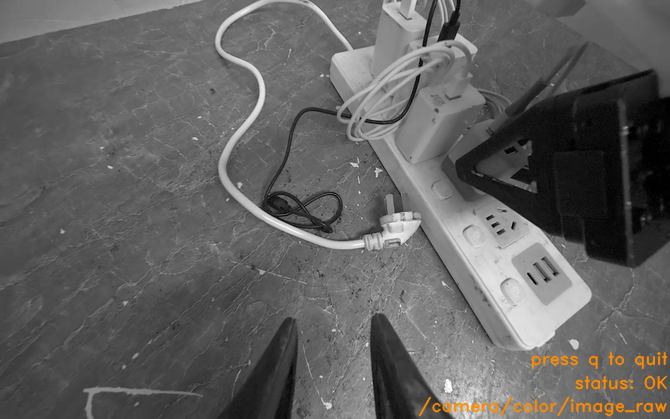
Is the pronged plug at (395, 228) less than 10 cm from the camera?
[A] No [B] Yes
[A]
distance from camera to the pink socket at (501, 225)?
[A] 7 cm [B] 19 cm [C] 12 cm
[B]
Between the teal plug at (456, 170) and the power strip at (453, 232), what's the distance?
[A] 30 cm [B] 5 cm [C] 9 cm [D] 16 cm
[B]
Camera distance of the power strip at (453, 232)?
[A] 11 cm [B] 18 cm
[B]
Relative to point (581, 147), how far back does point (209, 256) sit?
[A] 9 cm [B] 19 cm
[A]
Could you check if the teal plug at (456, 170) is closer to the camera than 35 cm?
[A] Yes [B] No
[A]
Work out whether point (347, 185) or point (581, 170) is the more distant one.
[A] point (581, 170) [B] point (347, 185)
[B]
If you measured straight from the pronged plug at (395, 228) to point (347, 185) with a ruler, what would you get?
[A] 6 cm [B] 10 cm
[A]
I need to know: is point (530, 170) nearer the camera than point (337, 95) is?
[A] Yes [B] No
[A]
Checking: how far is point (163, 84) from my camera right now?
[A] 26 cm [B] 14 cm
[A]
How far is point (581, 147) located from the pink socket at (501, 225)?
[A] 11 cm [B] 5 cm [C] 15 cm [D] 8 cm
[A]
